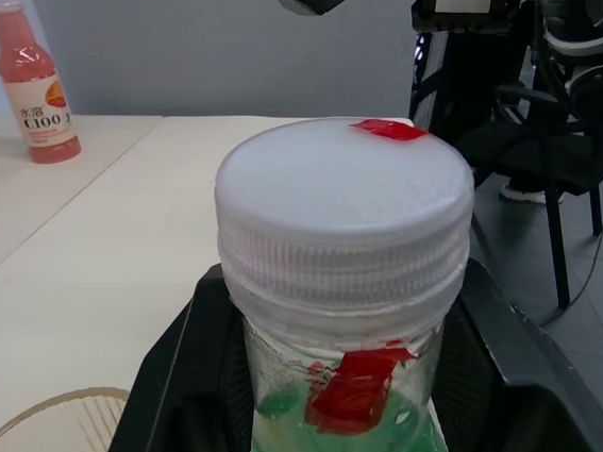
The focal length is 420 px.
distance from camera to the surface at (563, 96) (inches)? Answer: From where the picture was taken, the surface at (563, 96) is about 12.7 inches away.
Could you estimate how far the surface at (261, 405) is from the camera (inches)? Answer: The surface at (261, 405) sits 2.8 inches from the camera.
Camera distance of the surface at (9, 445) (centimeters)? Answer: Measured from the camera, the surface at (9, 445) is 13.7 centimeters away.
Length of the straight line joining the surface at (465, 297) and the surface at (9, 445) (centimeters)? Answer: The Euclidean distance from the surface at (465, 297) to the surface at (9, 445) measures 15.5 centimeters.
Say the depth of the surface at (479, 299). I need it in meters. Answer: The z-distance from the camera to the surface at (479, 299) is 0.067 meters.
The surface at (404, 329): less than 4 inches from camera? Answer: yes
